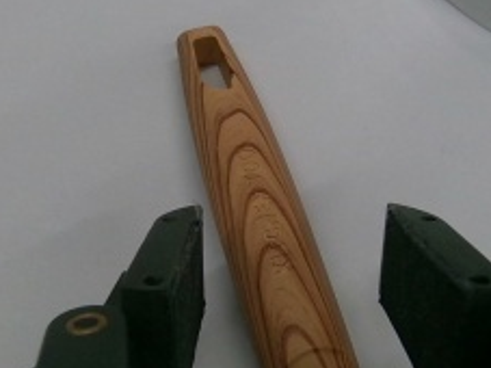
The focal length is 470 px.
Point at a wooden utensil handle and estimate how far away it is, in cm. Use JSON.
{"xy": [303, 345], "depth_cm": 10.3}
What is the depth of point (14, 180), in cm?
13.7
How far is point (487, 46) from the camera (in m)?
0.160
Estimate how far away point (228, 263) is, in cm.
12.0
